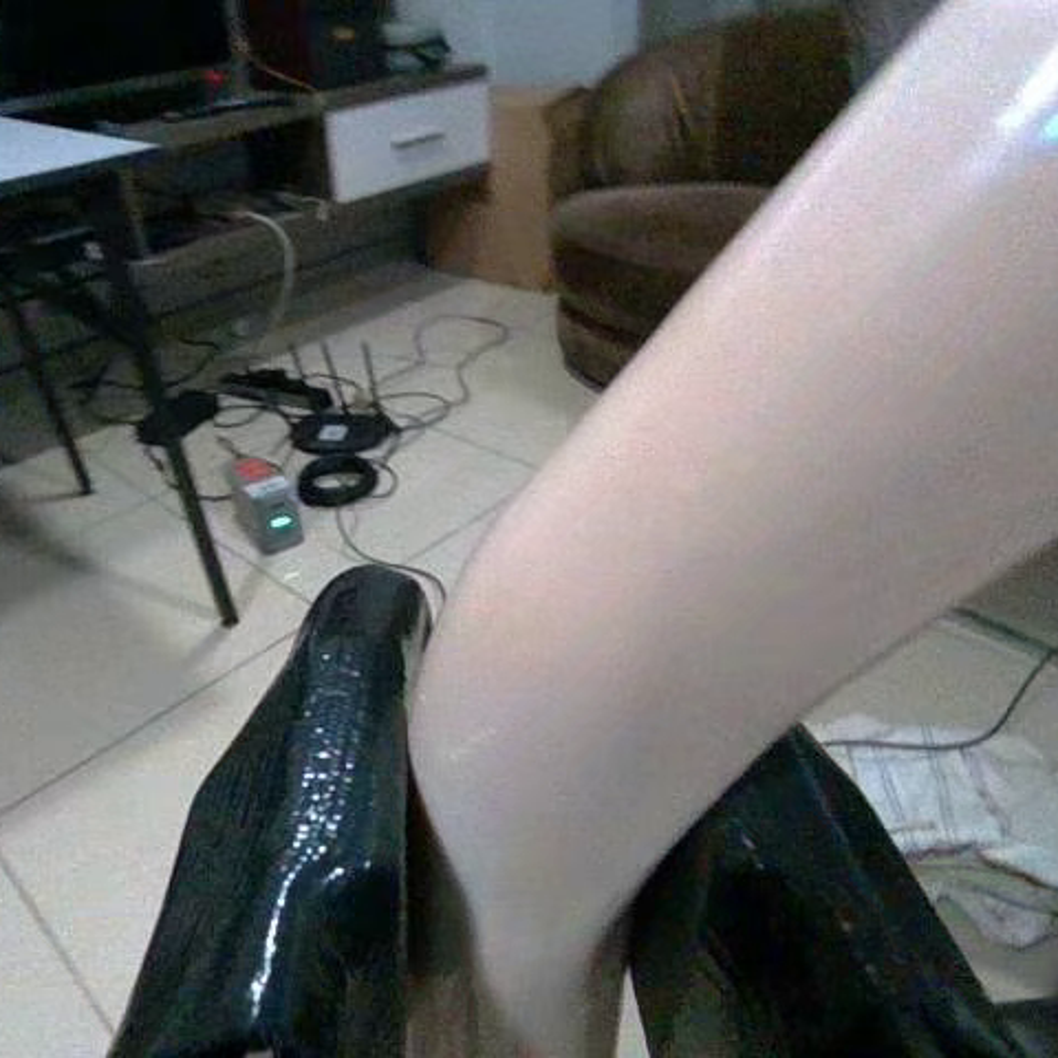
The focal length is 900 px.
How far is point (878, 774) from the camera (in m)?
0.916
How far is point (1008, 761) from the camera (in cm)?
91.9
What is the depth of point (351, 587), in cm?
8.3
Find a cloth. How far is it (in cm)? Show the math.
Position in the image: (1010, 838)
Endpoints: (978, 745), (991, 938)
Apparent span = √((991 - 978)² + (938 - 745)²) = 193 px
Actual span ≈ 19.3 cm
Depth = focal length · actual span / apparent span = 900 · 19.3 / 193 = 90.0 cm
